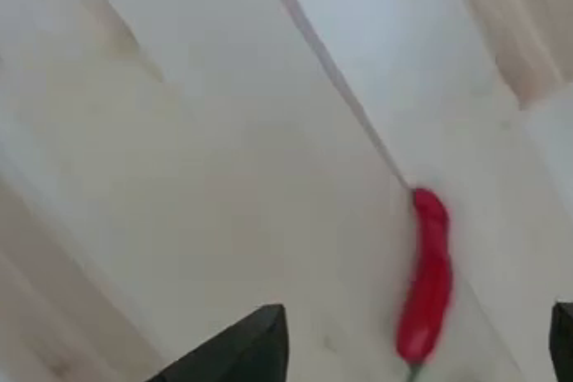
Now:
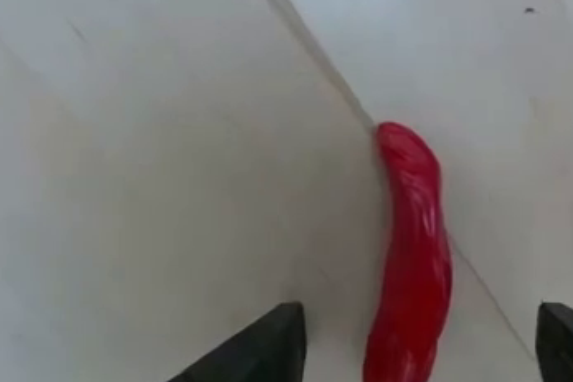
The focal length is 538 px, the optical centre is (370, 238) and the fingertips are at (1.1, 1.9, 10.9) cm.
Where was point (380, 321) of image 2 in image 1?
[408, 307]
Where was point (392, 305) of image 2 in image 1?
[415, 297]
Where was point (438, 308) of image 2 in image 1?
[444, 301]
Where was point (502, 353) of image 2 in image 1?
[481, 335]
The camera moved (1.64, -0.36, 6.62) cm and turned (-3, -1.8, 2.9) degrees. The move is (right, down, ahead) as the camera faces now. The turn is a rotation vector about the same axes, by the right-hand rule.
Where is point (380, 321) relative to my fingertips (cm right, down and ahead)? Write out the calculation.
In image 1: (408, 307)
Lens distortion: small
Without the rotation = (408, 307) rotated by (3, 1.8, -2.9) degrees = (428, 276)
Parallax in x = 428 - 380 = 48 px
Pixels from centre = 428 - 370 = 58 px
Depth = (focal length · move right - pixels from centre · move ahead) / parallax = (538 · 1.64 - 58 · 6.62) / 48 = (882.32 - 383.96) / 48 = 498.36 / 48 = 10.4 cm
Right of the camera = (x - centre x) · depth / focal length = (380 - 370) · 10.4 / 538 = 0.2 cm
Down from the camera = (y - centre y) · depth / focal length = (321 - 238) · 10.4 / 538 = 1.6 cm
From the fingertips = (right, down, depth) - fingertips = (0.2, 1.6, 10.4) - (1.1, 1.9, 10.9) = (-0.9, -0.3, -0.5) cm
Would closing now pinch that exact spot? yes
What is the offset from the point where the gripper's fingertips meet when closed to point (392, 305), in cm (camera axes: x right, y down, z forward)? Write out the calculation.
In image 1: (415, 297)
Lens distortion: small
Without the rotation = (415, 297) rotated by (3, 1.8, -2.9) degrees = (434, 266)
Parallax in x = 434 - 392 = 42 px
Pixels from centre = 434 - 370 = 64 px
Depth = (focal length · move right - pixels from centre · move ahead) / parallax = (538 · 1.64 - 64 · 6.62) / 42 = (882.32 - 423.68) / 42 = 458.64 / 42 = 10.9 cm
Right of the camera = (x - centre x) · depth / focal length = (392 - 370) · 10.9 / 538 = 0.4 cm
Down from the camera = (y - centre y) · depth / focal length = (305 - 238) · 10.9 / 538 = 1.4 cm
From the fingertips = (right, down, depth) - fingertips = (0.4, 1.4, 10.9) - (1.1, 1.9, 10.9) = (-0.7, -0.5, 0.0) cm
Would closing now pinch that exact spot? yes
